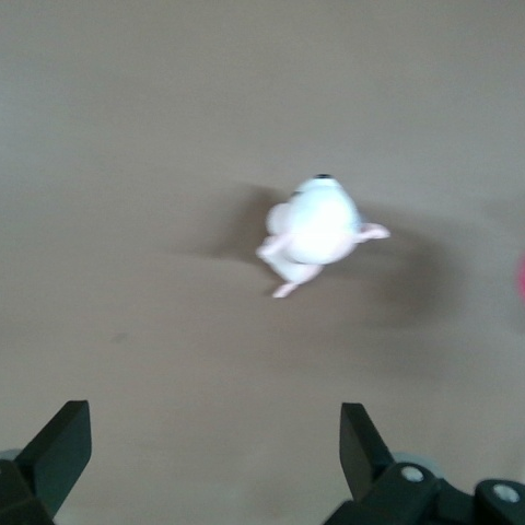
From the fingertips, the distance to the toy near (315,229) comes to 371 millimetres.
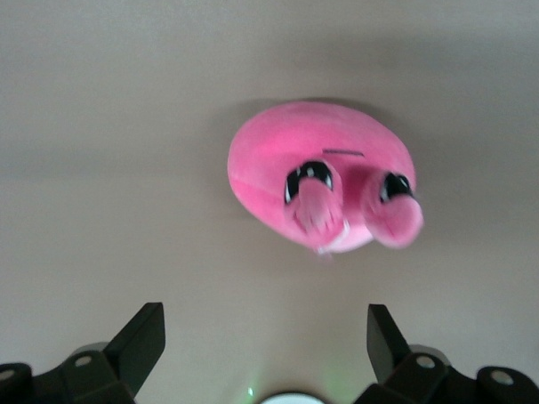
From the fingertips, the distance to the pink toy near (317,170) comes to 126 millimetres.
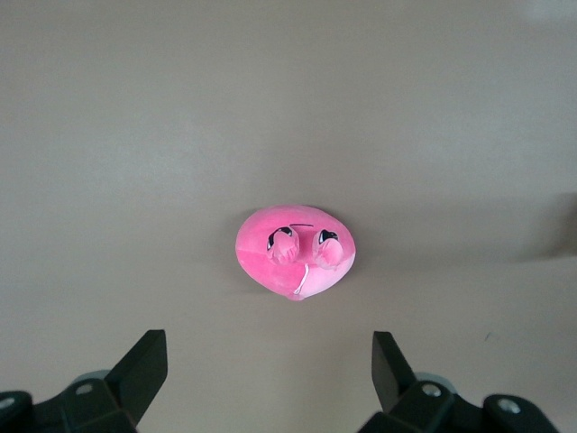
From the fingertips, the distance to the pink toy near (297,250) comes to 305 millimetres.
